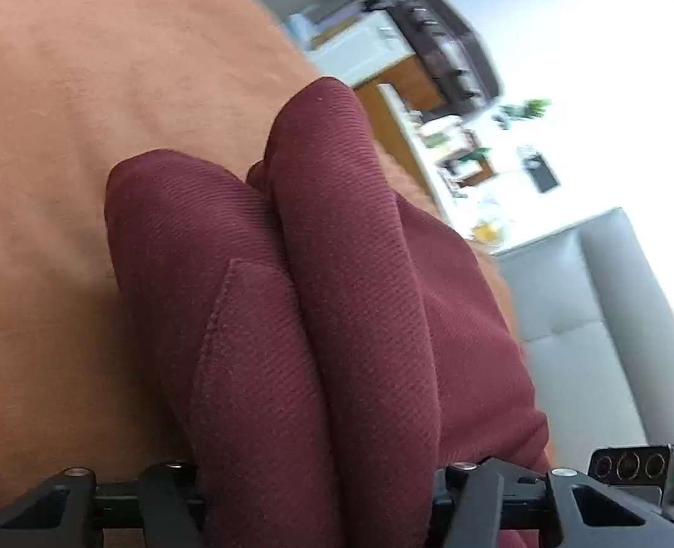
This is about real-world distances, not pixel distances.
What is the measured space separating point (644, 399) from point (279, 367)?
3.851 ft

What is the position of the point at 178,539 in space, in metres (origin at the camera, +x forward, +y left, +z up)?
(0.066, 0.027, -0.045)

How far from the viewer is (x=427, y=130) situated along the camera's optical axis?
1.43 meters

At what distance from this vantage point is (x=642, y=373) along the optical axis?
96.1cm

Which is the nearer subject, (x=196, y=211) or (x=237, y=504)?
(x=237, y=504)

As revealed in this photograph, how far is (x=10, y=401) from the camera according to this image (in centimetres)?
11.0

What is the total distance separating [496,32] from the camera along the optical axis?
1816 mm

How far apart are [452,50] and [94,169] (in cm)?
157.1

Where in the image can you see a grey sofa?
[589,325]

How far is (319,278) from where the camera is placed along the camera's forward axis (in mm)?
107

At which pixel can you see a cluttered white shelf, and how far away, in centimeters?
(465, 150), 143.3 centimeters

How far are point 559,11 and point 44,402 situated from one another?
89.79 inches

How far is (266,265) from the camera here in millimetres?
111

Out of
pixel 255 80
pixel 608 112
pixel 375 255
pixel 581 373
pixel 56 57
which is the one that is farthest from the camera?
pixel 608 112

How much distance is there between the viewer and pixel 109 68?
0.723 feet

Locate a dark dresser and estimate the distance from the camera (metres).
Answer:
[447, 51], 1.467 metres

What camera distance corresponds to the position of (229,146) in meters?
0.30

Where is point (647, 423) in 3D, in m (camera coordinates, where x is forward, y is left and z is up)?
(0.899, -0.774, -0.340)

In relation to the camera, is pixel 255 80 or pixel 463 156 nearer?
pixel 255 80

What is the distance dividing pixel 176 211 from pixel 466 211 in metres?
1.38
